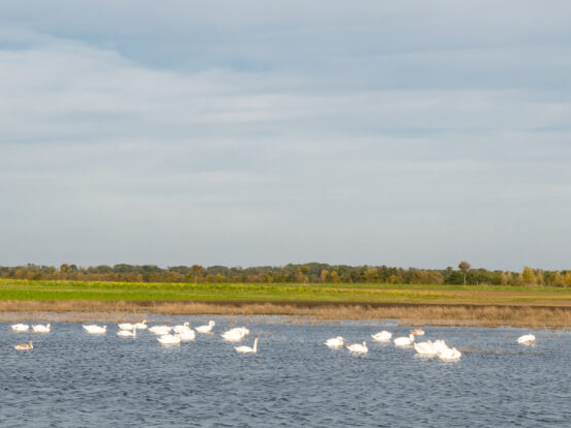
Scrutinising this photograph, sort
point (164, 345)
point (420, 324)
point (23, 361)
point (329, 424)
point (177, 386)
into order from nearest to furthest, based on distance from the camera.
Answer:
1. point (329, 424)
2. point (177, 386)
3. point (23, 361)
4. point (164, 345)
5. point (420, 324)

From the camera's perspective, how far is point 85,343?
4433cm

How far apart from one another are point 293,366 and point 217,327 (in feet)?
73.3

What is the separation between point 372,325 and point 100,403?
38.9 meters

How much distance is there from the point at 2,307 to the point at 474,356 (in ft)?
142

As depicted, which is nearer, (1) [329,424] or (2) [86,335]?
(1) [329,424]

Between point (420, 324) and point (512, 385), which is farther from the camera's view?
point (420, 324)

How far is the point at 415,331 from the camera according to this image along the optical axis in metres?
49.3

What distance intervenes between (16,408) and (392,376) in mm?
14695

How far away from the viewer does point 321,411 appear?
24001mm

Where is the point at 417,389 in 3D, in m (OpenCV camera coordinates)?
(4.40, 5.89, 29.35)

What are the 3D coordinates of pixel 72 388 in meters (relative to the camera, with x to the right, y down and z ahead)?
(-6.98, 5.73, 27.95)

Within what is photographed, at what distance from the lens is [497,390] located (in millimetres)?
29692

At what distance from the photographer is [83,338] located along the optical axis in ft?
155

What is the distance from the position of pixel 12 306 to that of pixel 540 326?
138ft

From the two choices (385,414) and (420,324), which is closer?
(385,414)

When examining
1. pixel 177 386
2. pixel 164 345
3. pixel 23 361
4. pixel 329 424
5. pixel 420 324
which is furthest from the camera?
pixel 420 324

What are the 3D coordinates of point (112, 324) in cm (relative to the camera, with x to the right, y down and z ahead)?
(-1161, 739, 5742)

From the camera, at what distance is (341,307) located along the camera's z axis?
78076mm

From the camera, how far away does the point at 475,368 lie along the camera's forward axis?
3621 centimetres

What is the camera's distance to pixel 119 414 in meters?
22.9

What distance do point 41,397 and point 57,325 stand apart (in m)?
31.8

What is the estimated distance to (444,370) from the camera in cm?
3496
